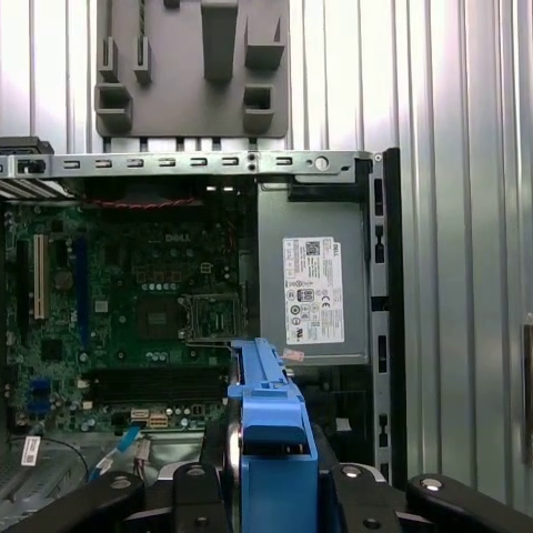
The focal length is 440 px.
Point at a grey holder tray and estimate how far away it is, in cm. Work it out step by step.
Position in the image: (194, 67)
Endpoints: (98, 68), (288, 68)
Span in pixels = 288 - 98 = 190 px
Physical span ≈ 20.2 cm
Distance from the camera = focal length * physical span / span in pixels = 440 * 20.2 / 190 = 46.8 cm
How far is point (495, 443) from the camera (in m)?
0.483
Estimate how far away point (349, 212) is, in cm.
32.2
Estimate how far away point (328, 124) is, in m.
0.485
